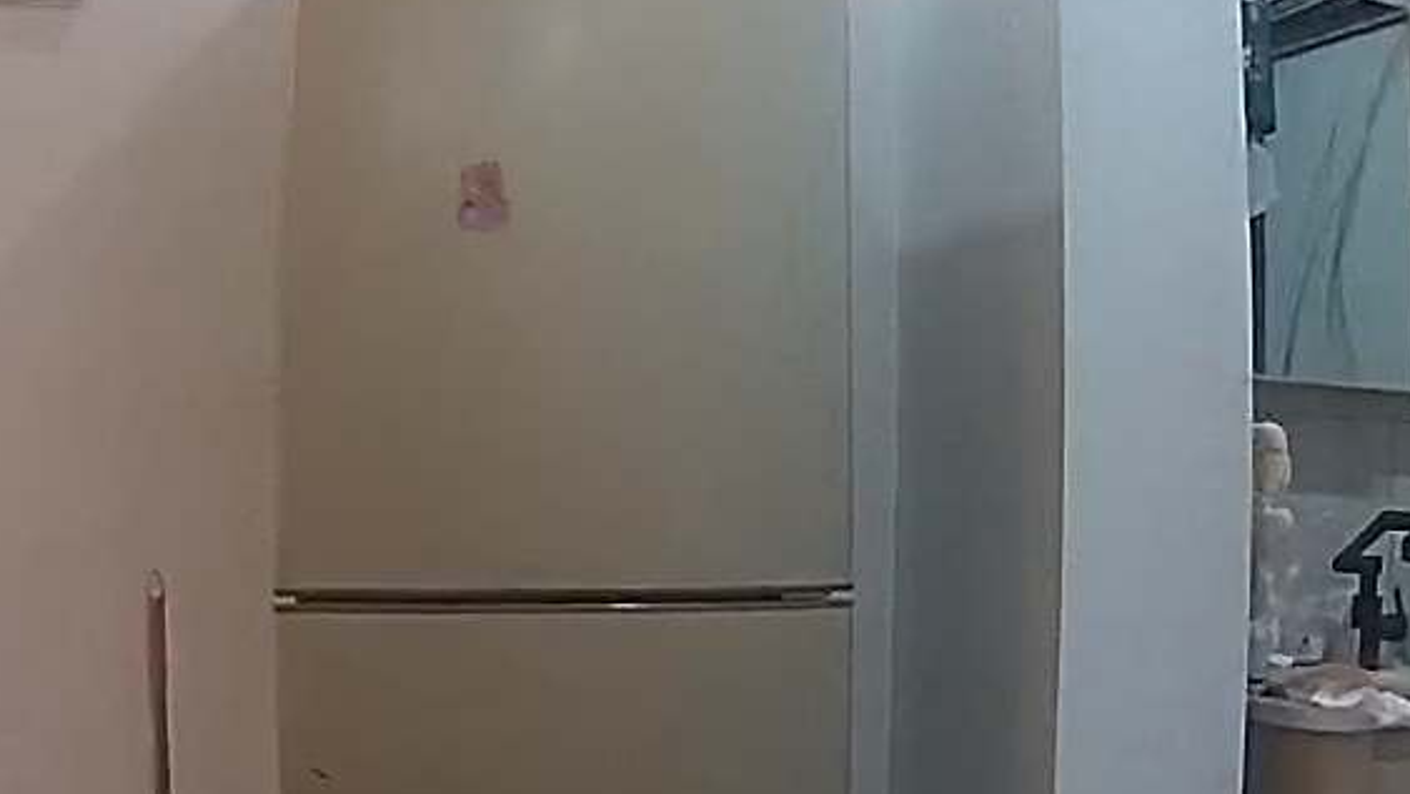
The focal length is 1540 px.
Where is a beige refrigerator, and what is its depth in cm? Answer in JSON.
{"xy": [564, 189], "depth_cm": 135.9}
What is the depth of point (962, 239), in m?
1.820
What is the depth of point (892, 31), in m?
2.011
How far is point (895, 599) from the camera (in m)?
1.992
